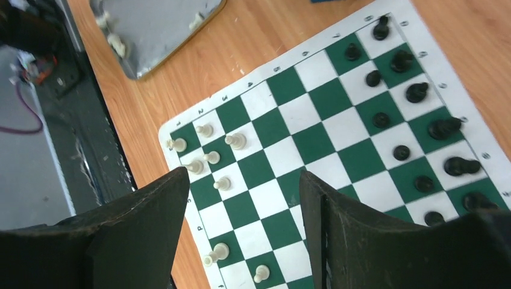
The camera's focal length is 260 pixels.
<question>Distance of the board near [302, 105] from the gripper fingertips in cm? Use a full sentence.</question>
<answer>From the fingertips, the distance to the board comes to 16.9 centimetres.</answer>
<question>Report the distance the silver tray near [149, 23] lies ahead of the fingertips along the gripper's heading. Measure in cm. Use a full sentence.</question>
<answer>To be level with the silver tray, the gripper must still advance 29.3 centimetres.</answer>
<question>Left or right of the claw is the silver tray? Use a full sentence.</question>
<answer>To center on the silver tray, the arm must translate left.</answer>
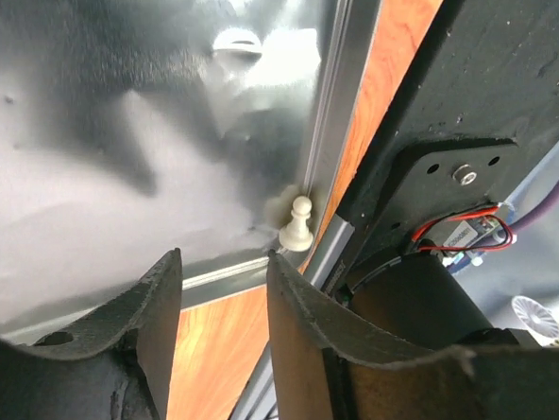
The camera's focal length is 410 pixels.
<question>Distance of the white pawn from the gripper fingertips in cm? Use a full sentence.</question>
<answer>From the fingertips, the distance to the white pawn comes to 4.5 centimetres.</answer>
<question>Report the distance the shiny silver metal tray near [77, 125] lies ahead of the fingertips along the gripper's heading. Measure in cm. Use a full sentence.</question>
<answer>To be level with the shiny silver metal tray, the gripper must still advance 1.4 centimetres.</answer>
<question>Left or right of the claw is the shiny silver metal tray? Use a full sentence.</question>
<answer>To center on the shiny silver metal tray, the arm must translate left.</answer>
